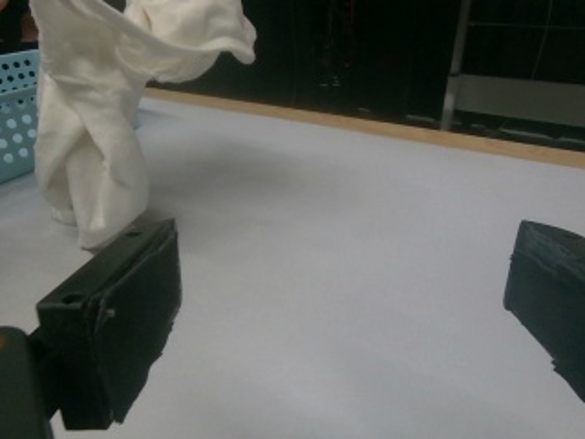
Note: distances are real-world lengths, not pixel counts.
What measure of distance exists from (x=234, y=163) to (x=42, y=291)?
21.3 cm

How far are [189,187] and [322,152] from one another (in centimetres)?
14.7

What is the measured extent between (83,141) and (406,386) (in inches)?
9.86

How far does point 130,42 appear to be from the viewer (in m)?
0.253

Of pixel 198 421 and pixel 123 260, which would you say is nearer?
pixel 123 260

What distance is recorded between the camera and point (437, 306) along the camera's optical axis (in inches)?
9.43

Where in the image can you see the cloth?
[108,117]

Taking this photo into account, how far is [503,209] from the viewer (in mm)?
322

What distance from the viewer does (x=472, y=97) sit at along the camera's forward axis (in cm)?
171.1

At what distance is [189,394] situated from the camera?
20.1 cm

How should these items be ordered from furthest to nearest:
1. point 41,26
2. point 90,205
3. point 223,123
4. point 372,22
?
point 372,22 → point 223,123 → point 90,205 → point 41,26

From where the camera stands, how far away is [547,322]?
79mm

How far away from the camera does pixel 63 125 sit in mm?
261

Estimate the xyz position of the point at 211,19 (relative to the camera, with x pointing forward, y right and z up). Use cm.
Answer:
(26.1, -5.3, 13.1)

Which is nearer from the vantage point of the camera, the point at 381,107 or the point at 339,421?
the point at 339,421

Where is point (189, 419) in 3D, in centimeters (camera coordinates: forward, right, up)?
(19.0, -4.9, -9.5)

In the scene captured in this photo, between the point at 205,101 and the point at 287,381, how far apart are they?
543 mm

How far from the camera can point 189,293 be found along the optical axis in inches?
10.31
